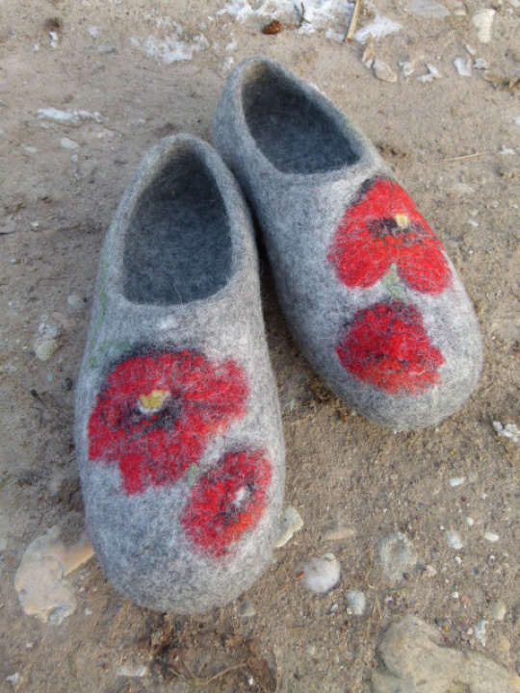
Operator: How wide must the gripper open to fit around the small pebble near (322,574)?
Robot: 1.9 cm
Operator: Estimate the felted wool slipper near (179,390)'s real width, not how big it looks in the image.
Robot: 9.8 cm
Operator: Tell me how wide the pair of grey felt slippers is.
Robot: 19.9 cm
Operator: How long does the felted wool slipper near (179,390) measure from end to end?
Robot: 23.7 cm
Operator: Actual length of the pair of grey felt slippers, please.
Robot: 27.9 cm
